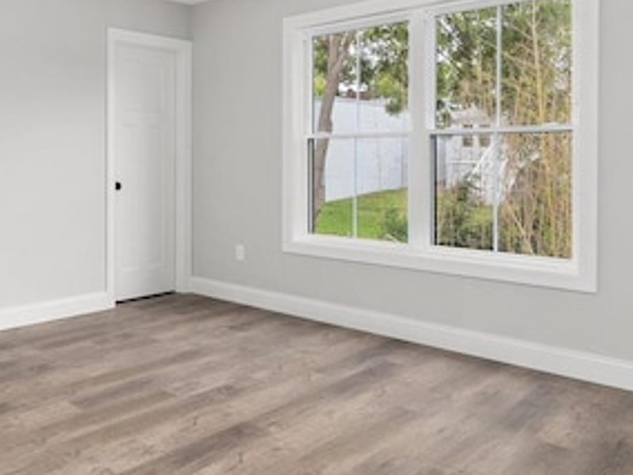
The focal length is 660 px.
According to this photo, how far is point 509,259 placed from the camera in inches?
172

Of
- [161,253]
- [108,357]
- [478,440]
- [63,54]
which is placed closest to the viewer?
[478,440]

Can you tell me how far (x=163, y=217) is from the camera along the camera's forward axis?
18.9ft

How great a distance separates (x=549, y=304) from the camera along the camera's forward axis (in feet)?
13.6

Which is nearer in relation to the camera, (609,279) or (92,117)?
(609,279)

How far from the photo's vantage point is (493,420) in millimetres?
3405

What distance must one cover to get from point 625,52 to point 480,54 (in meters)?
0.84

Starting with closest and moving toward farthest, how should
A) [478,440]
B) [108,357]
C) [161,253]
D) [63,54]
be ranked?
1. [478,440]
2. [108,357]
3. [63,54]
4. [161,253]

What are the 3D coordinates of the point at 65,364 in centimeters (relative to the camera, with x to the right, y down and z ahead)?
(-147, 75, 376)

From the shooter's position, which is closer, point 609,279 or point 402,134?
point 609,279

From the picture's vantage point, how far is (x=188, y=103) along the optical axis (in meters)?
5.70

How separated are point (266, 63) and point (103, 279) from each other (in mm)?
2180

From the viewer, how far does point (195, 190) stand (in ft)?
19.0

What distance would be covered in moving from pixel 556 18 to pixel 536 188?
1.00m

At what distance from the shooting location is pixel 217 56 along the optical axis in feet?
18.0

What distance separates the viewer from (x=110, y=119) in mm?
5018

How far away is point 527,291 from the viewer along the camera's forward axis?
13.9 feet

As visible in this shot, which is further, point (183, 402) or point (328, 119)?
point (328, 119)

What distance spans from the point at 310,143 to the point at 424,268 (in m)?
1.33

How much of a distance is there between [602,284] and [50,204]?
11.7 feet

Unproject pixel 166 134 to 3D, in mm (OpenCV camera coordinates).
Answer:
(-1341, -913, 5688)

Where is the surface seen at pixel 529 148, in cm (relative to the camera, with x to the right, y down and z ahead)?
(123, -56, 428)

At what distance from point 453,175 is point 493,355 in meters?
1.13
